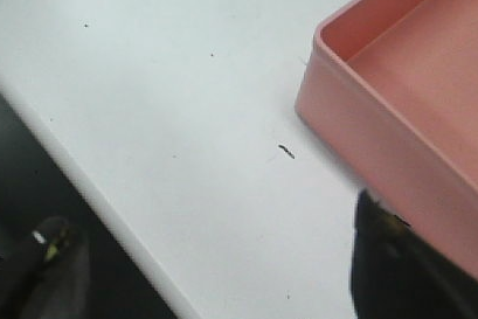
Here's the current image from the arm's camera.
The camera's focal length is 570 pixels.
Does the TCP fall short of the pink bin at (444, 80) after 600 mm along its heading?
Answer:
nope
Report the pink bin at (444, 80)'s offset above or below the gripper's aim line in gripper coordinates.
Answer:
Go 84 mm down.
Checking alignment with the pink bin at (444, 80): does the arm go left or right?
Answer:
It's right for the pink bin at (444, 80).
